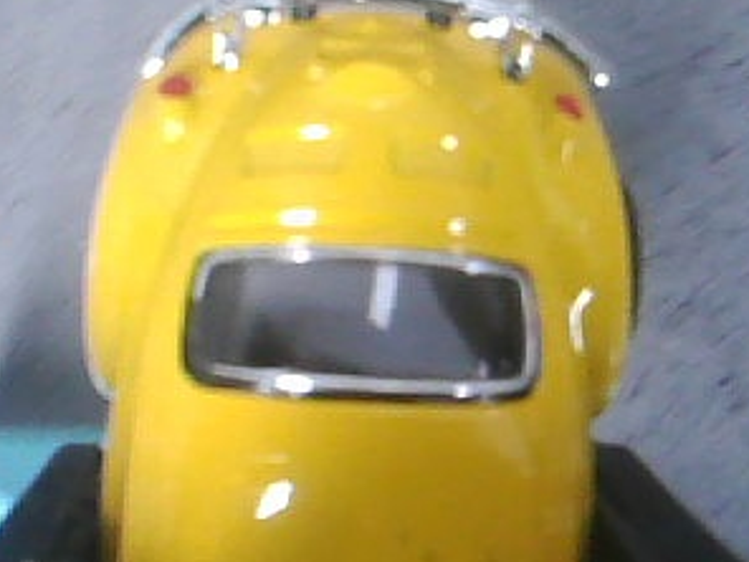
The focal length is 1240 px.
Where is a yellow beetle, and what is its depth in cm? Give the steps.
Position in the image: (363, 284)
Edge pixels: (107, 443), (588, 443)
Size in pixels = 588 - 107 = 481 px
Physical size: about 3.6 cm
Depth = focal length * physical size / size in pixels = 1240 * 3.6 / 481 = 9.3 cm
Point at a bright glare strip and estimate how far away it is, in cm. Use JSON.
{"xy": [277, 497], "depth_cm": 8.5}
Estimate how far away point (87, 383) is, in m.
0.38
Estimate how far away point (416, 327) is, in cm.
8.8
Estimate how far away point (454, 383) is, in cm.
8.7
